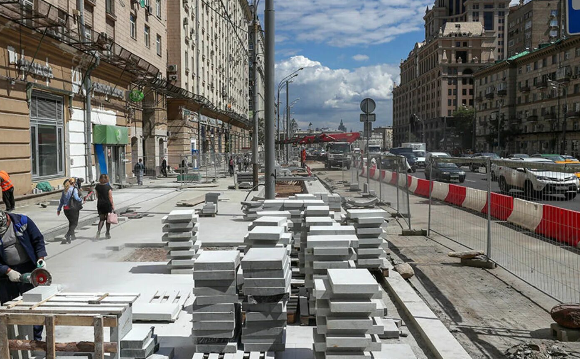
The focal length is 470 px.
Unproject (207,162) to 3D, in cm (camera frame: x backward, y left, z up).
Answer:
(-3549, 625, 131)

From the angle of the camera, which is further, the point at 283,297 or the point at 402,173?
the point at 402,173

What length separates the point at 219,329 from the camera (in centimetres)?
487

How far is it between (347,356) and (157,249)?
723 cm

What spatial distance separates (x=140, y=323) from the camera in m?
6.03

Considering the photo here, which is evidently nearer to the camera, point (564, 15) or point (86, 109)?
point (564, 15)

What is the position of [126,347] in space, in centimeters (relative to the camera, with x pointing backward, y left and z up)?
(-479, 165, -169)

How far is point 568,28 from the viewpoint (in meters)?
5.22

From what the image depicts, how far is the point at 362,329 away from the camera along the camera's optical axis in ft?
14.2

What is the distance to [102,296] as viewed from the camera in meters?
5.20

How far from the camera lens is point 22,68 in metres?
16.7

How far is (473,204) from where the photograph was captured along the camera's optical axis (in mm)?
10823

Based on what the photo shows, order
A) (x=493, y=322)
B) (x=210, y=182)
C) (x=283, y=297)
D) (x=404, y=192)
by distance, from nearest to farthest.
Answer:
(x=283, y=297)
(x=493, y=322)
(x=404, y=192)
(x=210, y=182)

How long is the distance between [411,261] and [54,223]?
10.0 metres

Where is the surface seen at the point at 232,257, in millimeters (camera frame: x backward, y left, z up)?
(-5071, 614, -830)

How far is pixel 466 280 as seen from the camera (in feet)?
26.5

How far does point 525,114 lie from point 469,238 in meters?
77.0

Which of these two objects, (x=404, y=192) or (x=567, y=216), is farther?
(x=404, y=192)

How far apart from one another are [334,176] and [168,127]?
13.7 metres

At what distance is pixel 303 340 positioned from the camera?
5418 mm

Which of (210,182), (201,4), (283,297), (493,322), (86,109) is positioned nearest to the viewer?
(283,297)

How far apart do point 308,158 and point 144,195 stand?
53.9 meters

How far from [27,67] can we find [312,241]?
615 inches
